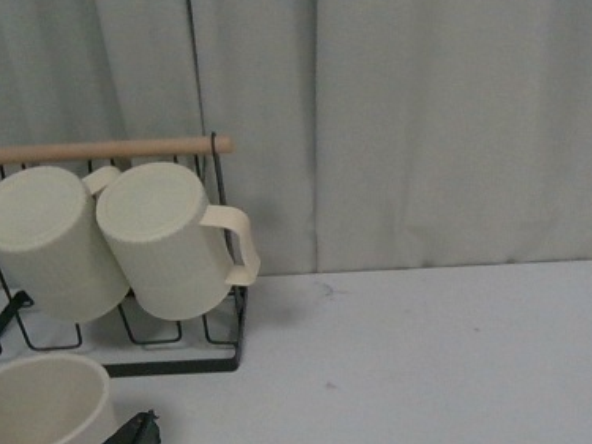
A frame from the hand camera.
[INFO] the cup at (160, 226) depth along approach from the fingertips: 0.30 metres
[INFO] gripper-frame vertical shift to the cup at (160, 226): 0.11 metres down
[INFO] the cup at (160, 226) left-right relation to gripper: left
